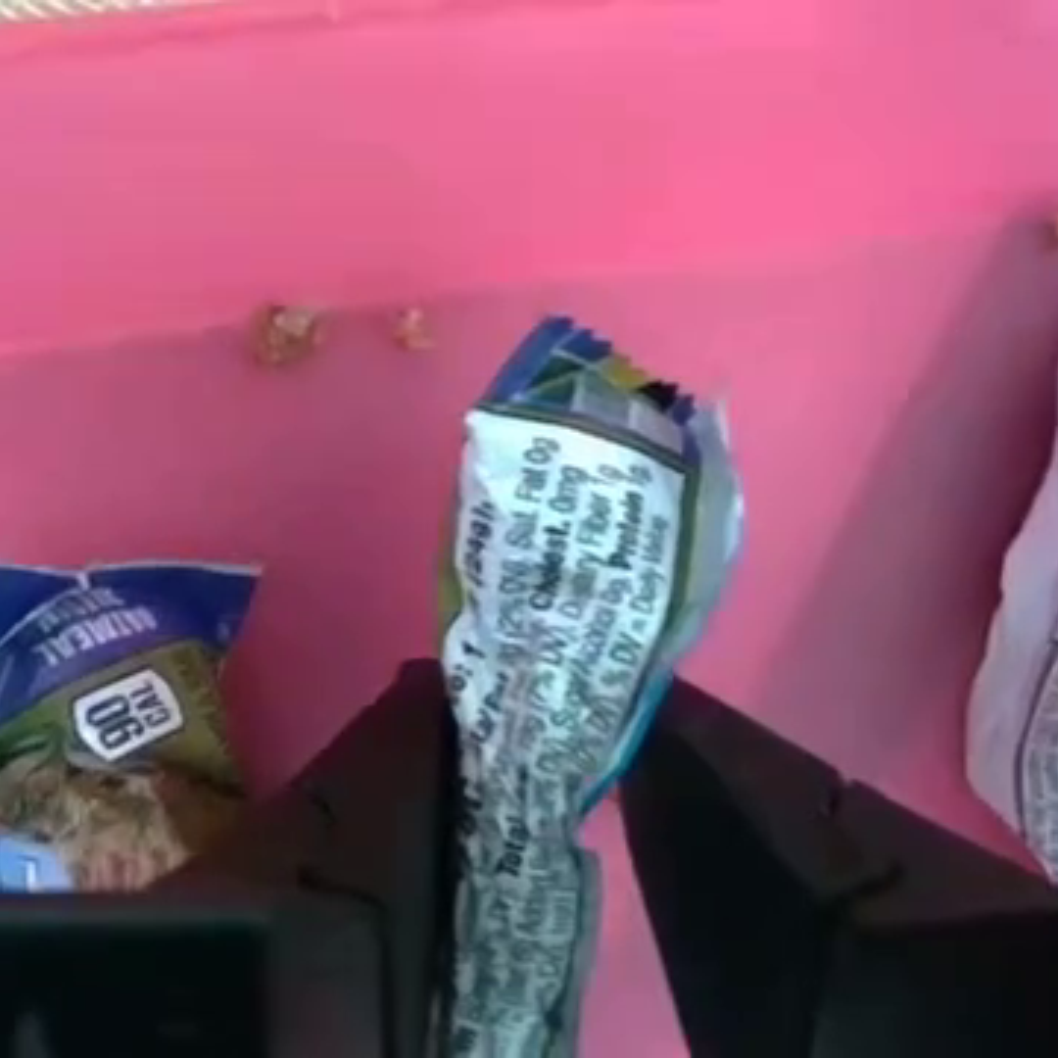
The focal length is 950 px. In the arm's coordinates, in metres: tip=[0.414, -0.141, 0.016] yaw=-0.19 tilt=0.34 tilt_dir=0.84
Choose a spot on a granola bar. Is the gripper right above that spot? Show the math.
Granola bar: at (562, 648)
Spot straight below the gripper: (533, 696)
Error right in the image ≈ -0.005 m, ignoring height (the point only appears right of the landing spot because of the viewpoint)
Error up in the image ≈ 0.011 m
Image right, in the arm's axes = (cos(yaw), sin(yaw)) = (cos(-0.19), sin(-0.19)) = (0.982, -0.189)
Image up, in the arm's axes = (-sin(yaw), cos(yaw)) = (0.189, 0.982)
Move = error right × image right + error up × image up = -0.005 × (0.982, -0.189) + 0.011 × (0.189, 0.982) = (-0.003, 0.012) m
New position = tip + move = (0.414, -0.141) + (-0.003, 0.012) = (0.411, -0.129) m
Distance to move = √((-0.003)² + 0.012²) = 0.012 m
Lined up (within 0.02 m)? 0.012 < 0.02, so yes
